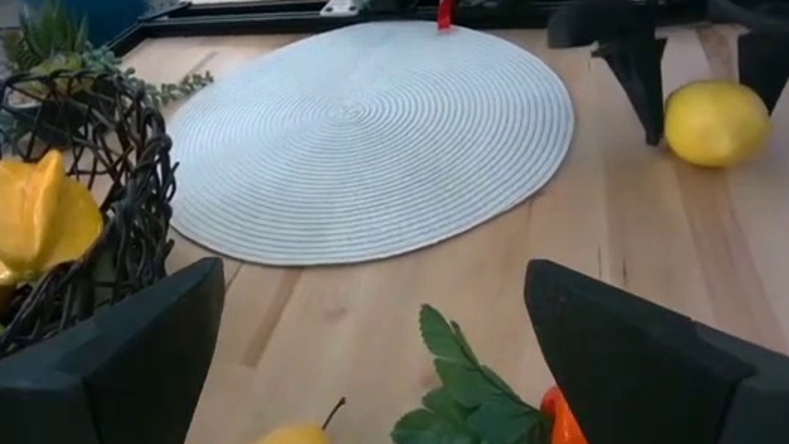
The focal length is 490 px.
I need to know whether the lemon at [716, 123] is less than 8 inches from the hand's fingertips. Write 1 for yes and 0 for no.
0
